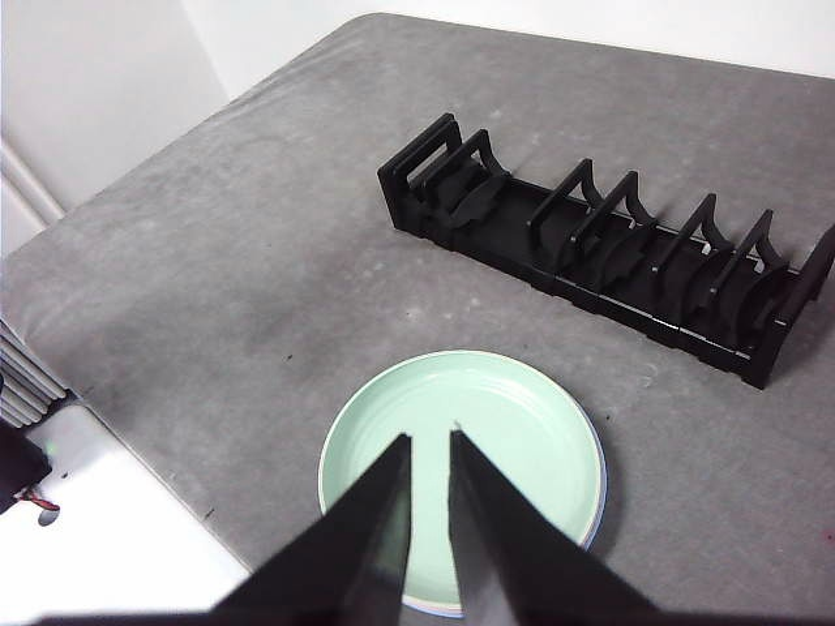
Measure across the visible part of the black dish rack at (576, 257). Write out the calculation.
True size ≈ 39.3 cm
Opposite edges: (414, 138), (801, 309)
Apparent size = sqrt((801 - 414)^2 + (309 - 138)^2) = 423 px
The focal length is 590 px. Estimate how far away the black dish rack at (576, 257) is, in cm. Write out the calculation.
Depth = focal length * true size / apparent size = 590 * 39.3 / 423 = 54.8 cm
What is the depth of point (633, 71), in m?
0.776
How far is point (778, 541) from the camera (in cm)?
38.3
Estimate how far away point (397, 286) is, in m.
0.608
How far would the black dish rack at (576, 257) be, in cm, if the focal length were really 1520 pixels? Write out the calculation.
Depth = focal length * true size / apparent size = 1520 * 39.3 / 423 = 141.2 cm
